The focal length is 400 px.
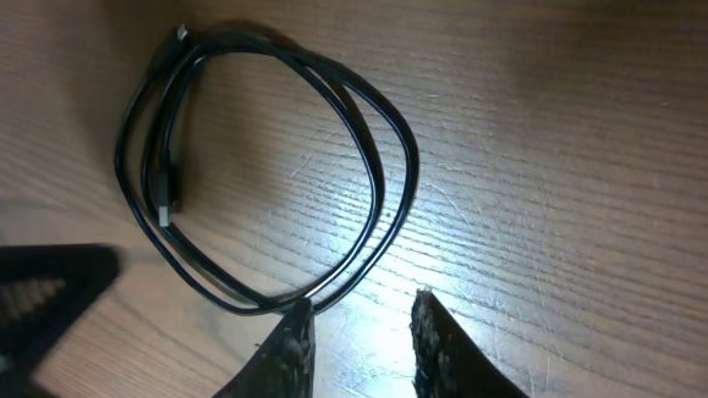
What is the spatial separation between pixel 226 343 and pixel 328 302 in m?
0.084

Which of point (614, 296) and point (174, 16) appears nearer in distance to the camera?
point (614, 296)

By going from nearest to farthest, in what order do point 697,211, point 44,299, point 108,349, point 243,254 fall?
point 697,211 < point 44,299 < point 243,254 < point 108,349

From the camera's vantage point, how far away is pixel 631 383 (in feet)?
0.545

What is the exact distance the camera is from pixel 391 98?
0.552ft

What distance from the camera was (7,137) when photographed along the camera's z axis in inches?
10.50

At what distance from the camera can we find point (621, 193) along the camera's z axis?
0.485 feet

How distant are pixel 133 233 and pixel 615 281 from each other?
26.0 cm

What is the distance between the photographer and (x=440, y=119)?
16.4 cm

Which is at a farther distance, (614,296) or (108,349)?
(108,349)

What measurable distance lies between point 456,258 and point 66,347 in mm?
321

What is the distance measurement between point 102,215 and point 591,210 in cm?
27.5

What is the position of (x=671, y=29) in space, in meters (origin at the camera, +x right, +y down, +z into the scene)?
(0.106, -0.056, 0.129)

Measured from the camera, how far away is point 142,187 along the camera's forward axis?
9.12 inches

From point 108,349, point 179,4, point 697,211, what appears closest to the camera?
point 697,211

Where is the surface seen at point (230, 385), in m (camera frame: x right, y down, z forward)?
(-0.019, 0.028, 0.060)

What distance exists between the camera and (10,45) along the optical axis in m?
0.241

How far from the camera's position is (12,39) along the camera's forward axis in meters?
0.239

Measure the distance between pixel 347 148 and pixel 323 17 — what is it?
2.25 inches

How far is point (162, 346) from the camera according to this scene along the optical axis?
0.271m

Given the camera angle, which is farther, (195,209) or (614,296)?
(195,209)

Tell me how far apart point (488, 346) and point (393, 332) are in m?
0.046

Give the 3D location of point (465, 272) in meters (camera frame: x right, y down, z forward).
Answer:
(0.050, 0.033, 0.179)
